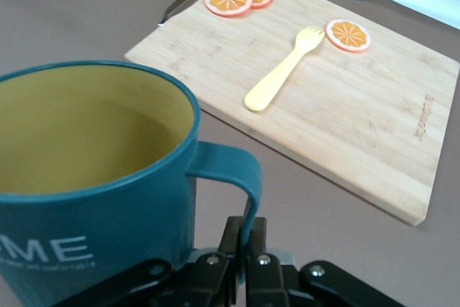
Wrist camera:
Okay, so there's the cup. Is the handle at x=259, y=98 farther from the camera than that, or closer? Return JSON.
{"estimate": "farther"}
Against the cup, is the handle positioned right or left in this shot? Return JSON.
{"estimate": "right"}
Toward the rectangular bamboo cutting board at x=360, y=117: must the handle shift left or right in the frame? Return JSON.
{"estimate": "right"}
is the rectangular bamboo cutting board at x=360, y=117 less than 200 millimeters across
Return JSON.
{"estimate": false}
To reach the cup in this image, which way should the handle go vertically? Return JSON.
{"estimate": "down"}
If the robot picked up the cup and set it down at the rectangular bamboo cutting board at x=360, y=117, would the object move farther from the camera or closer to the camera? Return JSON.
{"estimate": "farther"}
